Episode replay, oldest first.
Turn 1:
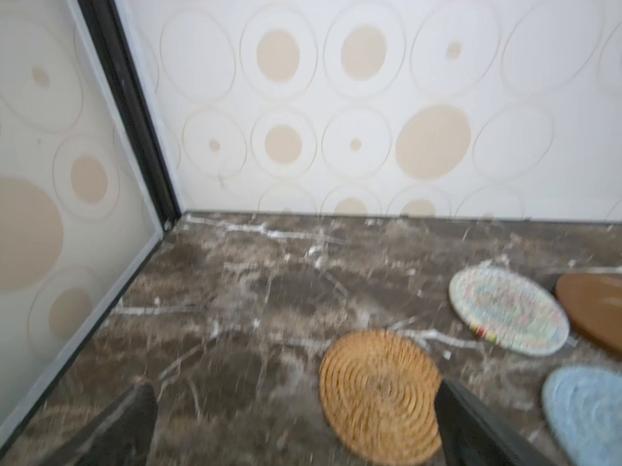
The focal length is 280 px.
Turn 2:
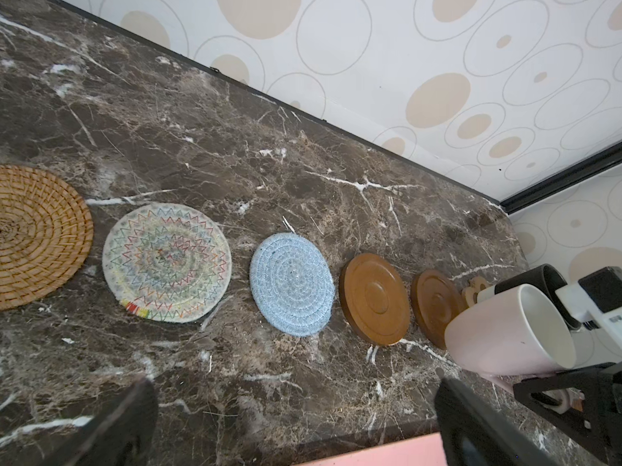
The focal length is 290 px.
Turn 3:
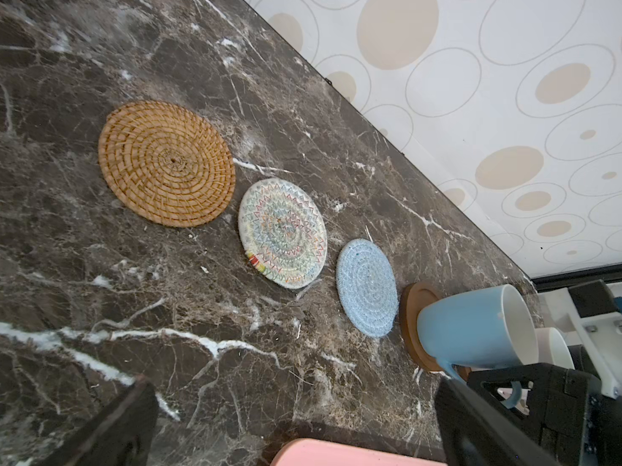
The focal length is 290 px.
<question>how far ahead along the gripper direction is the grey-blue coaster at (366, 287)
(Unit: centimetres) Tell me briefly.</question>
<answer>The grey-blue coaster at (366, 287) is 21.1 centimetres ahead.</answer>
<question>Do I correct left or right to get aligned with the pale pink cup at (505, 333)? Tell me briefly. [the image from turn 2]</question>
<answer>Right, I think.</answer>
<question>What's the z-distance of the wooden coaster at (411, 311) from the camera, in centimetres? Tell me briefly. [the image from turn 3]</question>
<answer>Around 36.8 centimetres.</answer>
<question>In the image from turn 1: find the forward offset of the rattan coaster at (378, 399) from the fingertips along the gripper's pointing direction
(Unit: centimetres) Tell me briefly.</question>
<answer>9.0 centimetres from the fingertips.</answer>
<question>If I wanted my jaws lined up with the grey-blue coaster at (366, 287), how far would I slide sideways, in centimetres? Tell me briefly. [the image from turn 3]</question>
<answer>Probably 8.5 centimetres to the right.</answer>
